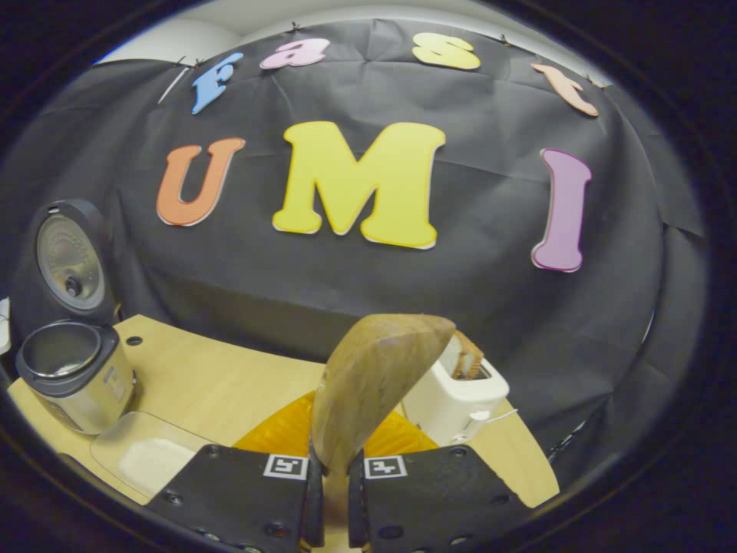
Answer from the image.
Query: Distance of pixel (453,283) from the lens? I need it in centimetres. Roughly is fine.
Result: approximately 51cm
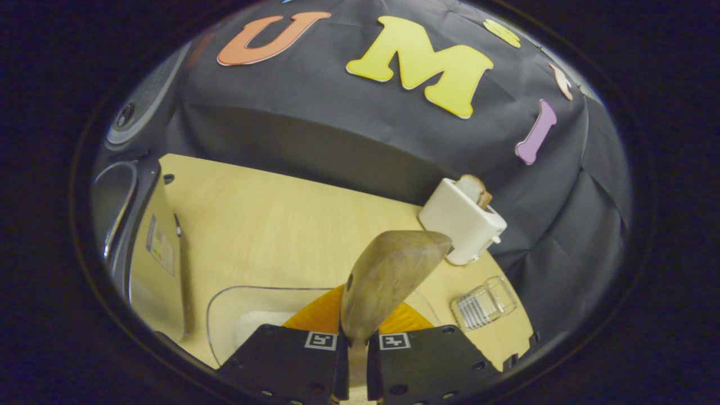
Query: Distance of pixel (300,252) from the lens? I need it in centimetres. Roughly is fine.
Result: approximately 29cm
